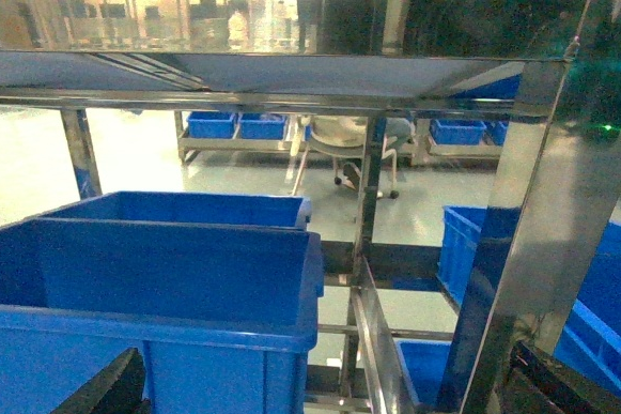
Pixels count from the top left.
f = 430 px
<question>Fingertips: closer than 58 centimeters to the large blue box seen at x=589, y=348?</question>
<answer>yes</answer>
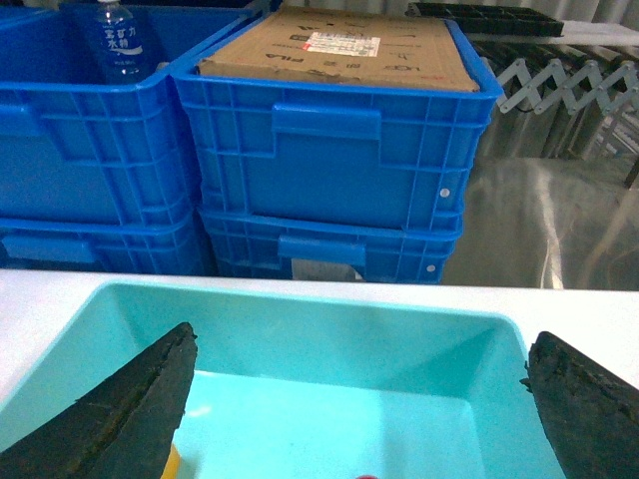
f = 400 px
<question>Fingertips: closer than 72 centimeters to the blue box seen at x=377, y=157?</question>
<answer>yes</answer>
